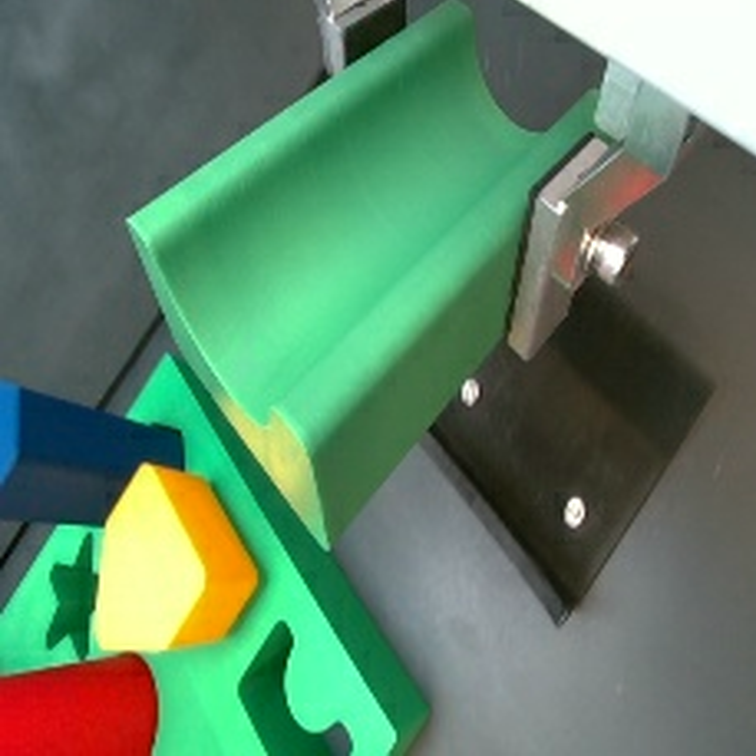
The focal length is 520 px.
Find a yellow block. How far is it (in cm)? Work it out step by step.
Pixel: (173, 569)
Opposite edges: (103, 557), (249, 557)
Apparent size = 249 − 103 = 146 px
Real size ≈ 6.9 cm
Distance from the camera = focal length × real size / apparent size = 520 × 6.9 / 146 = 24.6 cm
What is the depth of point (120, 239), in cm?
39.3
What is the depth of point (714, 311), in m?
0.276
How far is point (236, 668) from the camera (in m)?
0.271
